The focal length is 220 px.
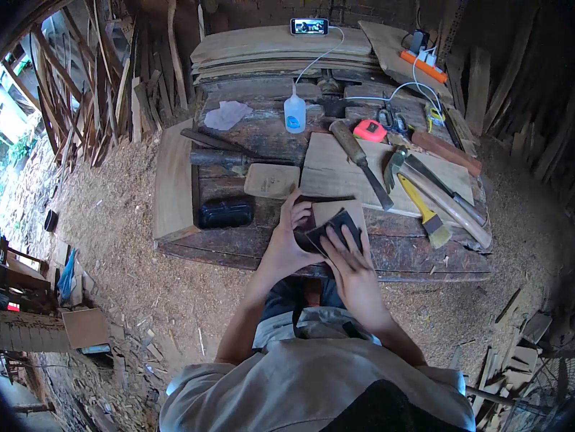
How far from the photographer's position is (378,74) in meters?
0.728

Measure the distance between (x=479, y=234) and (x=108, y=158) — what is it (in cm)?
270.1

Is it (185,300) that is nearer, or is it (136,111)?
(185,300)

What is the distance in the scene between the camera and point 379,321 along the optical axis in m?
0.296

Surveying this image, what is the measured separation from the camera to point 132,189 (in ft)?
4.830

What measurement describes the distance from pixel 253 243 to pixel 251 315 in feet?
0.445

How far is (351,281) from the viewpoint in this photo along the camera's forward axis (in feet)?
1.010

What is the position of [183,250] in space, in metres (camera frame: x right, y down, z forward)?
(-0.211, 0.069, 0.409)

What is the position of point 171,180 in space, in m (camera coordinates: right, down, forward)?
(-0.252, -0.078, 0.428)

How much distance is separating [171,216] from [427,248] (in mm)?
528

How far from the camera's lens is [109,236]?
134.3 centimetres

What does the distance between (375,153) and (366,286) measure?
295 millimetres

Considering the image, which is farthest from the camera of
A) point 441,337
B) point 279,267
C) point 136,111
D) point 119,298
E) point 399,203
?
point 136,111

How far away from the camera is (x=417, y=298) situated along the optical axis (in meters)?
1.136

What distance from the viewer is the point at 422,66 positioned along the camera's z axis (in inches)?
21.63

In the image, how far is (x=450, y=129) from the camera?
0.493 metres

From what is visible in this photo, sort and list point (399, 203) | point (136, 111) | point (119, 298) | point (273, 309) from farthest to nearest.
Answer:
point (136, 111) > point (119, 298) > point (273, 309) > point (399, 203)

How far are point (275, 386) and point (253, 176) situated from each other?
35.8 centimetres

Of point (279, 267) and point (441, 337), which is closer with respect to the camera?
point (279, 267)

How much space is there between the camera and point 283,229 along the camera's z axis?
354mm

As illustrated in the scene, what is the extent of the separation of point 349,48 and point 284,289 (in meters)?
0.938

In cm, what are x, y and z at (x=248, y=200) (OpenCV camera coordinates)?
(-7.8, -3.1, 44.4)

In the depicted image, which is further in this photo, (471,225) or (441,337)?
(441,337)
